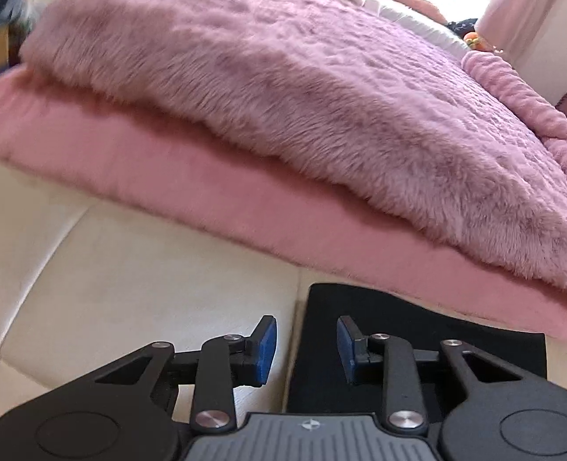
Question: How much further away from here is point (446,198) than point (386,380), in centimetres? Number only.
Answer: 23.3

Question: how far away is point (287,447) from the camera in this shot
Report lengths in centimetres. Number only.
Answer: 5.2

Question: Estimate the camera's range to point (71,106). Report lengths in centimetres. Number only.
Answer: 27.3

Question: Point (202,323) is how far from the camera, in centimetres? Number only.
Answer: 21.5

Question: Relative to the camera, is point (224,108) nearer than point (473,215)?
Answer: Yes.

